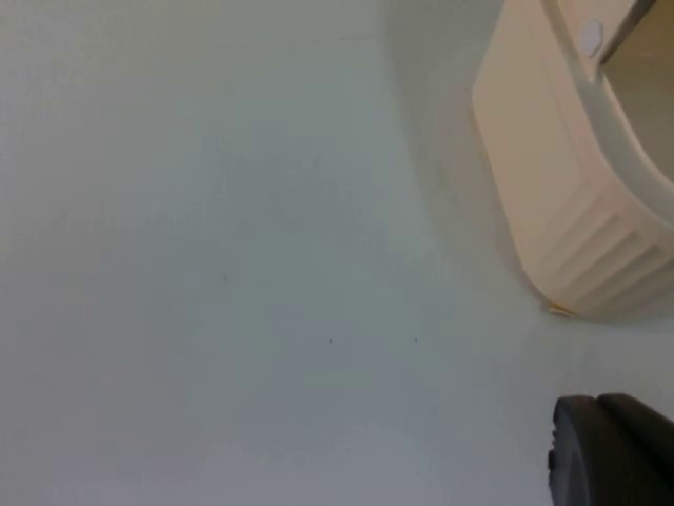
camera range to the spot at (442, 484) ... 36 centimetres
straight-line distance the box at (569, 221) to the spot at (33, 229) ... 32 centimetres
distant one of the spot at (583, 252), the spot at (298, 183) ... the spot at (298, 183)
